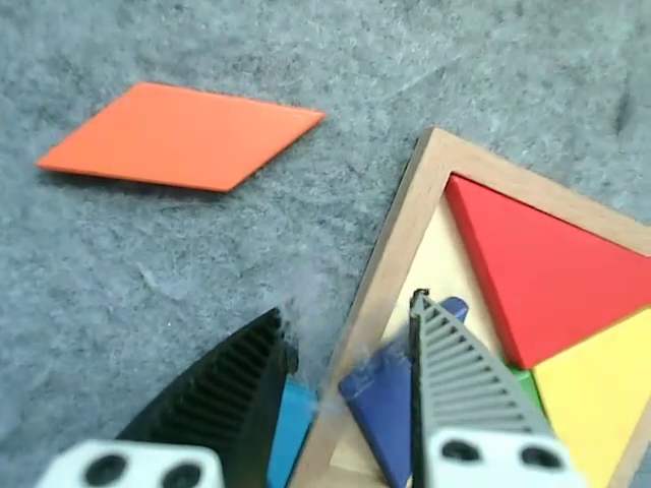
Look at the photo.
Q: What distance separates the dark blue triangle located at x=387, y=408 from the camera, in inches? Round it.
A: 5 in
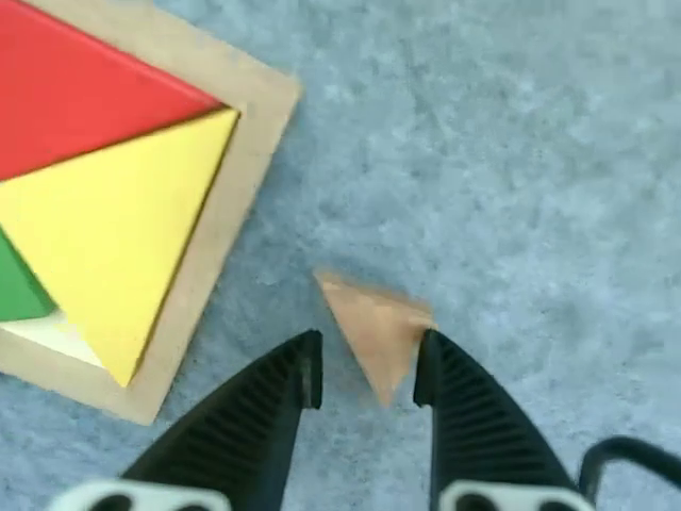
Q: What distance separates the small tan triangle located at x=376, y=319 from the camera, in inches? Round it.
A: 5 in
